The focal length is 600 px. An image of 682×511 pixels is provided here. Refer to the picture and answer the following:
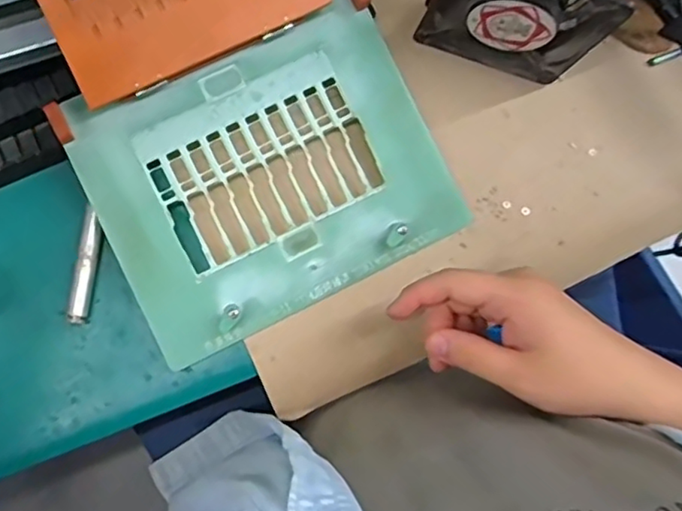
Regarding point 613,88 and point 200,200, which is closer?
point 200,200

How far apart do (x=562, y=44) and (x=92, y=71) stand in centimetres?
35.7

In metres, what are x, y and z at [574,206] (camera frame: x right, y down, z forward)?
(0.181, -0.041, 0.519)

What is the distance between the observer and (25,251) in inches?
17.61

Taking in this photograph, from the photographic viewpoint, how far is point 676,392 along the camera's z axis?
40.3cm

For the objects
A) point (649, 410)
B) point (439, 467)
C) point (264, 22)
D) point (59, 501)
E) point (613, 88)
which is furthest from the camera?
point (59, 501)

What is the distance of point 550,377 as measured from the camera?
396 millimetres

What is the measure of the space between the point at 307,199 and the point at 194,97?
0.117m

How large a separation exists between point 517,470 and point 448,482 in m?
0.037

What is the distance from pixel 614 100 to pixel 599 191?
0.264ft

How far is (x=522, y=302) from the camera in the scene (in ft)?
1.298

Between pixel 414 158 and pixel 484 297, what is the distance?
0.133 meters

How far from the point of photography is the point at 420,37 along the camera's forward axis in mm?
510

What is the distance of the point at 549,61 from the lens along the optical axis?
50.1 cm

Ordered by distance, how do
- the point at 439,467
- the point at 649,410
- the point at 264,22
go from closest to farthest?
1. the point at 439,467
2. the point at 649,410
3. the point at 264,22

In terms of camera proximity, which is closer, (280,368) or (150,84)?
(150,84)

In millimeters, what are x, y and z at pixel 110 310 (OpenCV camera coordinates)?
(-177, 42, 442)

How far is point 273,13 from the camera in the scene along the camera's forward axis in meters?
0.436

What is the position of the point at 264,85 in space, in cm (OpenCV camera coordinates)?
(-6.0, -13.2, 45.6)

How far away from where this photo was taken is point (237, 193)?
45.4cm

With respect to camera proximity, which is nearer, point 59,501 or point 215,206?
point 215,206

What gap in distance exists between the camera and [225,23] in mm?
426

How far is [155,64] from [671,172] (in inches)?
16.58
